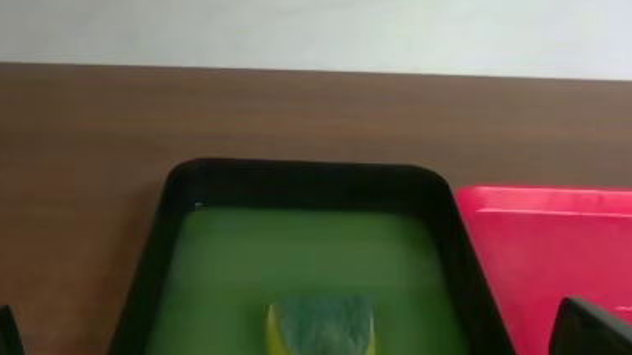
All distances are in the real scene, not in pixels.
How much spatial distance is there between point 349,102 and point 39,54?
0.359 metres

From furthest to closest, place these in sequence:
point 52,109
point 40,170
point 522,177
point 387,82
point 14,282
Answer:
point 387,82, point 52,109, point 522,177, point 40,170, point 14,282

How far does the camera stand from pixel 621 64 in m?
0.637

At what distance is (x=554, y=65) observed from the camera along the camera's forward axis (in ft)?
2.081

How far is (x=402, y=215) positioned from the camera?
39.5 centimetres

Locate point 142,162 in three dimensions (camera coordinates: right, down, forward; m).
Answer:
(-0.144, -0.013, 0.442)

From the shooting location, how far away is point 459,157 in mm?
479

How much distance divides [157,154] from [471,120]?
0.986ft

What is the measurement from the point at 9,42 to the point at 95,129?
213 mm

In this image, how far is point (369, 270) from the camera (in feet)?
1.149

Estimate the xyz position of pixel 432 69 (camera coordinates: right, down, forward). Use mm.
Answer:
(135, -127, 630)

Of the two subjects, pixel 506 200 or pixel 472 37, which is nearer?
pixel 506 200

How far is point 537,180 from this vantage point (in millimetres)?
456

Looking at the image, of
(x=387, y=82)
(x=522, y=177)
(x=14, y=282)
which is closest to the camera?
(x=14, y=282)

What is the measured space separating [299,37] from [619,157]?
34.0 cm

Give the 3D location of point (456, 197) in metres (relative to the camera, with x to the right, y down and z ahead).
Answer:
(0.102, 0.014, 0.406)

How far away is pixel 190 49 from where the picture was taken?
0.603 metres

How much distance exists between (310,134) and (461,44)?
9.27 inches

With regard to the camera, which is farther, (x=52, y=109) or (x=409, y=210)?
(x=52, y=109)

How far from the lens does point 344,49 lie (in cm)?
61.3

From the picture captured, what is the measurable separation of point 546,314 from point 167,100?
386 mm

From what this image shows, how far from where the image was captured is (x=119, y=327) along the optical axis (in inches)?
9.92

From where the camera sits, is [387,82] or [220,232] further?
[387,82]
